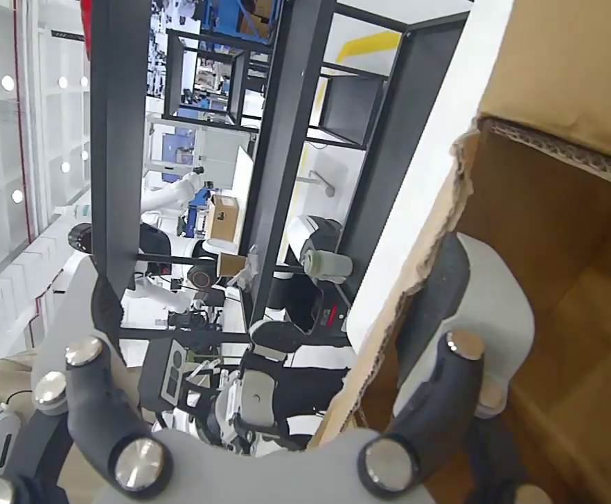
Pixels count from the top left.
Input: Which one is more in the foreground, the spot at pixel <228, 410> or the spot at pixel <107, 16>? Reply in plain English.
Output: Of the spot at pixel <107, 16> and the spot at pixel <228, 410>, the one nearer the lens is the spot at pixel <228, 410>.
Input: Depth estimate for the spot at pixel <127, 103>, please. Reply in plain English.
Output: The z-distance from the camera to the spot at pixel <127, 103> is 611 millimeters.
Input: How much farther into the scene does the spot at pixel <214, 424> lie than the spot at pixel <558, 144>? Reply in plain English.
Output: The offset in depth of the spot at pixel <214, 424> relative to the spot at pixel <558, 144> is 234 millimeters.
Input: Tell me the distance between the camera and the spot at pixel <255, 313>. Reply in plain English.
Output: The distance between the lens and the spot at pixel <255, 313> is 756 millimeters.
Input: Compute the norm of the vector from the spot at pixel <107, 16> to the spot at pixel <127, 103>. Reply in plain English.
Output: distance from the spot at pixel <107, 16> to the spot at pixel <127, 103> is roughly 190 millimeters
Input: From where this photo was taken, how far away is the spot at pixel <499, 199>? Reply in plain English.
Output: The range from the camera to the spot at pixel <499, 199> is 211 millimeters.
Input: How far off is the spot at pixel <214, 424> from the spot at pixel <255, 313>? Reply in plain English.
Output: A string stretched from the spot at pixel <255, 313> to the spot at pixel <214, 424> would measure 388 millimeters.
